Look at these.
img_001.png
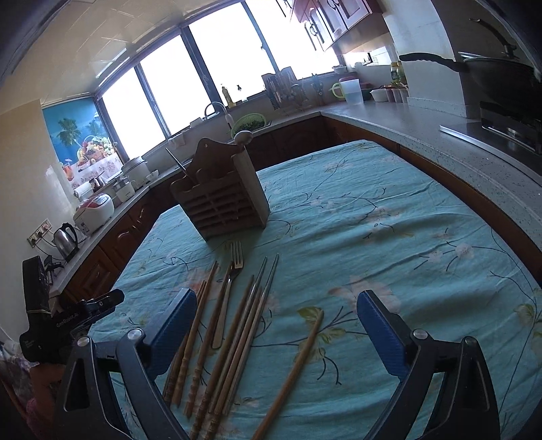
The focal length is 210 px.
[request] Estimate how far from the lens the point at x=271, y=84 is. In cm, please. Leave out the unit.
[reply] 145.2
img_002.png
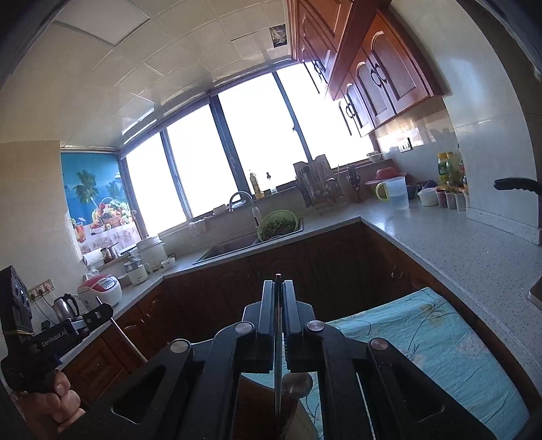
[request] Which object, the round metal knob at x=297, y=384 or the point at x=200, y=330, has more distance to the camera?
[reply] point at x=200, y=330
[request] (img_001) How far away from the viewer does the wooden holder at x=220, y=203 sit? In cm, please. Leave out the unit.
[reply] 35.2
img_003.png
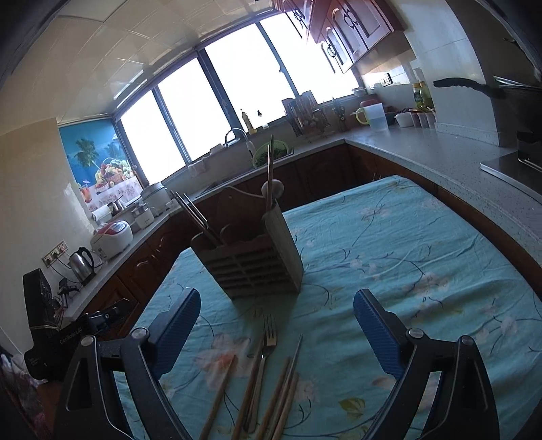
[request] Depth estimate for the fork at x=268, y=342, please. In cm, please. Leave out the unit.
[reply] 25.4
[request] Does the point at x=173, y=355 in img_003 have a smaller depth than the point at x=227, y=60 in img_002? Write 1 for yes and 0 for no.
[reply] 1
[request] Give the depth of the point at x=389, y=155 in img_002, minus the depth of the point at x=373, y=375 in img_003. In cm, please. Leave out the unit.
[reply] 140.8
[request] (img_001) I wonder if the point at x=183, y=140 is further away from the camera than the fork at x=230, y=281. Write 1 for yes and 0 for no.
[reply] 1
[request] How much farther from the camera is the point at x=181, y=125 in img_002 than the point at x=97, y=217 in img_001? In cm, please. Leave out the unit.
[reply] 79.1
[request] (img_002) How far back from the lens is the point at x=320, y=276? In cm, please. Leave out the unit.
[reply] 127.8
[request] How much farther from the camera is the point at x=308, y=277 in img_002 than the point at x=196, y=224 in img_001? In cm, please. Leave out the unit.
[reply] 89.5
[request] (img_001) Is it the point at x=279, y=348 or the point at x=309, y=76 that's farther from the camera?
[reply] point at x=309, y=76
